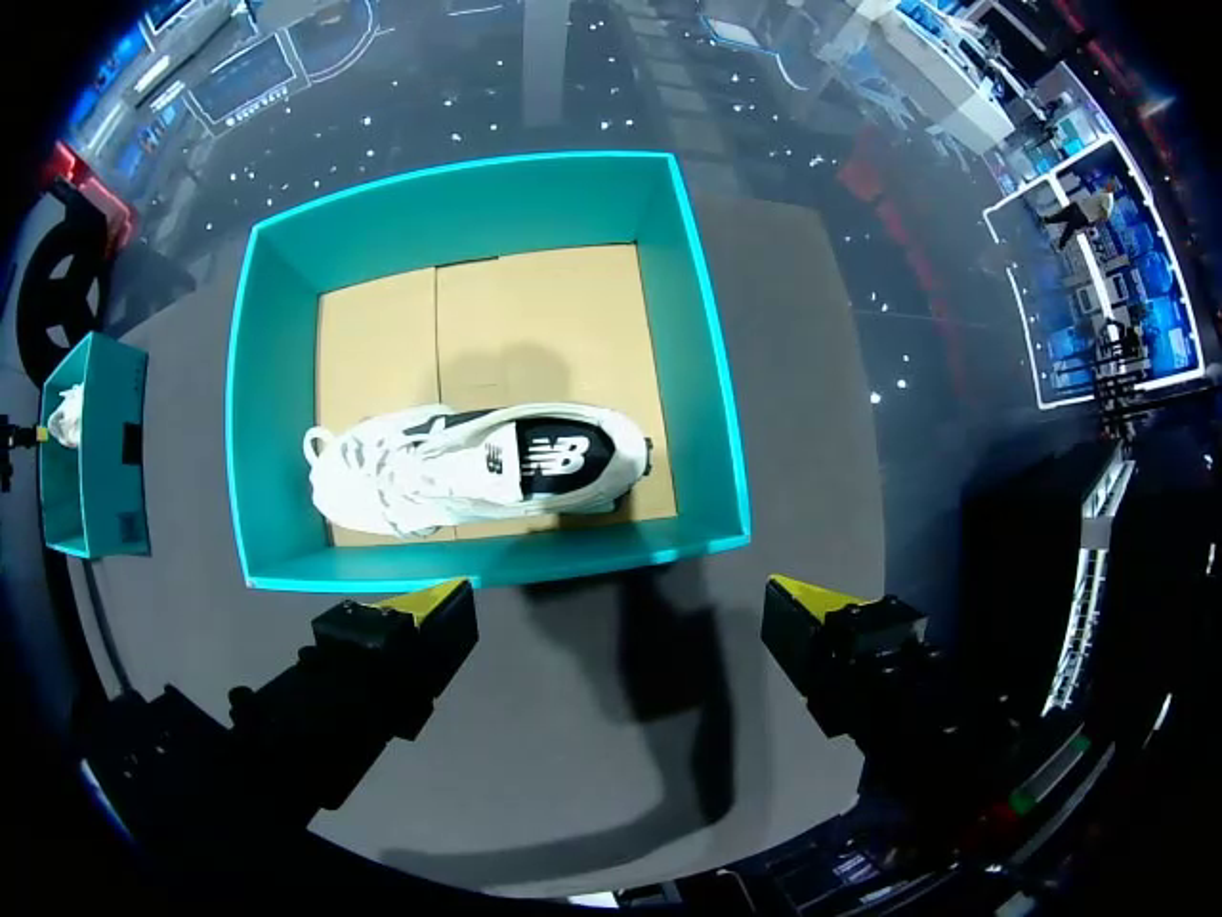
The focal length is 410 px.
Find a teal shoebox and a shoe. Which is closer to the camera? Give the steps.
Teal shoebox: at (516, 205), depth: about 29.9 cm
Shoe: at (422, 469), depth: about 26.5 cm
Comparison: 26.5 < 29.9
Closer to the camera: shoe
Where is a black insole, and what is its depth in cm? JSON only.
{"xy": [562, 453], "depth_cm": 31.5}
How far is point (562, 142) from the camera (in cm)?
40.6
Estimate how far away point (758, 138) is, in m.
0.462
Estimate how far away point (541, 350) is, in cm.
37.3
